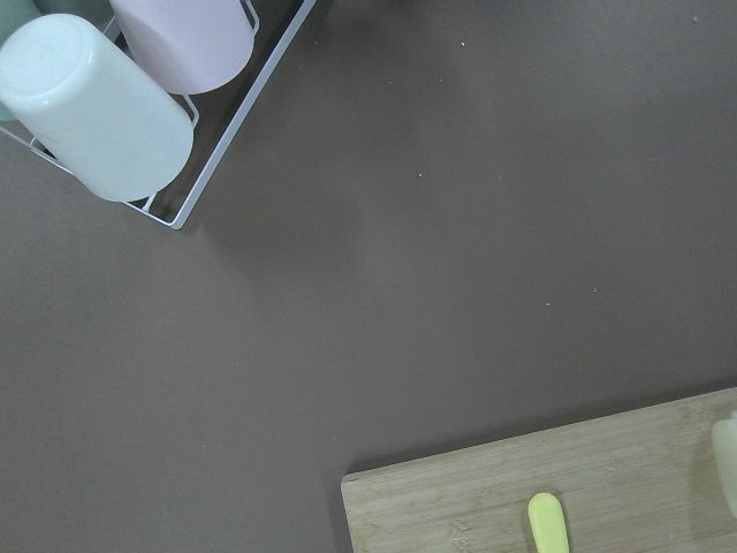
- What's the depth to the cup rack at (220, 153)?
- 40.6 centimetres
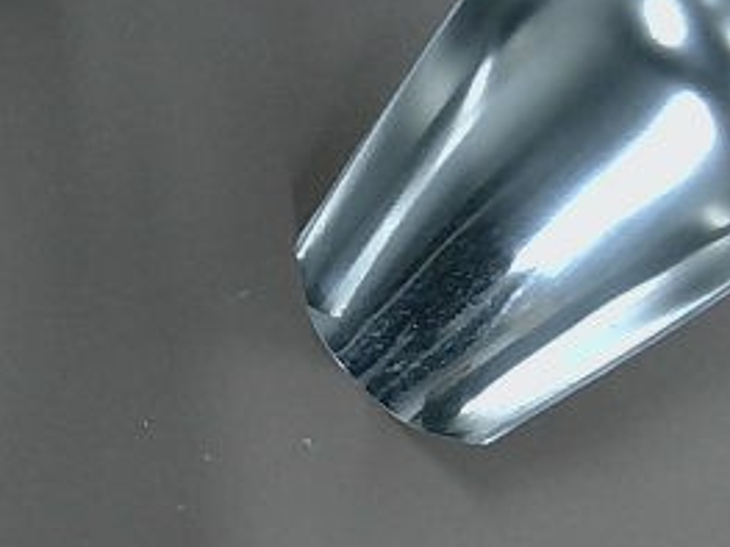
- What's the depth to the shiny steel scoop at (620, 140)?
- 32.1 centimetres
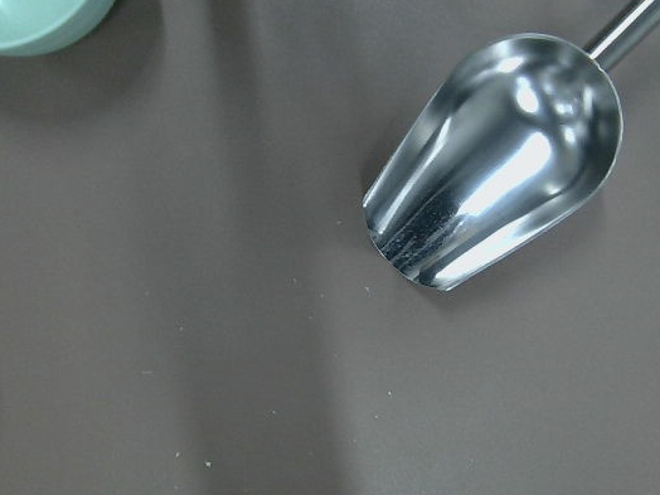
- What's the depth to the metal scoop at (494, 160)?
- 31.6 centimetres
